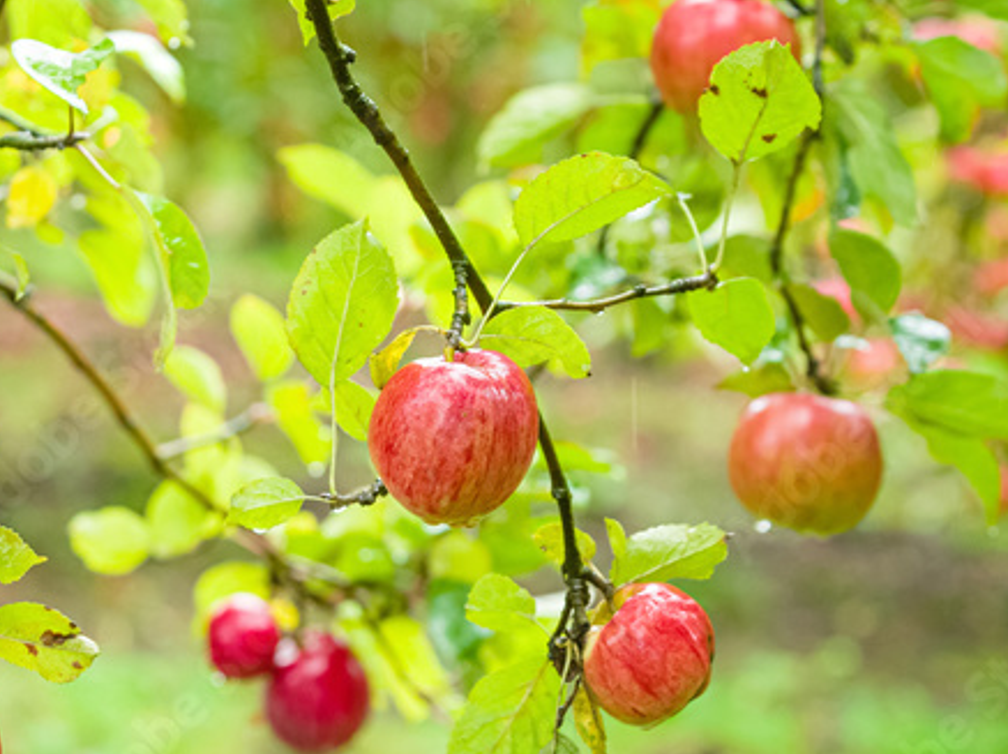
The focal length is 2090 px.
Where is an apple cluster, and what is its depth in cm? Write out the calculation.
Location: (291, 674)
Edges: (213, 605), (356, 732)
Size in pixels = √((356 - 213)² + (732 - 605)²) = 191 px
Physical size ≈ 11.3 cm
Distance = focal length × physical size / size in pixels = 2090 × 11.3 / 191 = 123.6 cm
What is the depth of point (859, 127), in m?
1.051
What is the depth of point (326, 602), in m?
1.202
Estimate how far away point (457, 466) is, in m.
0.753
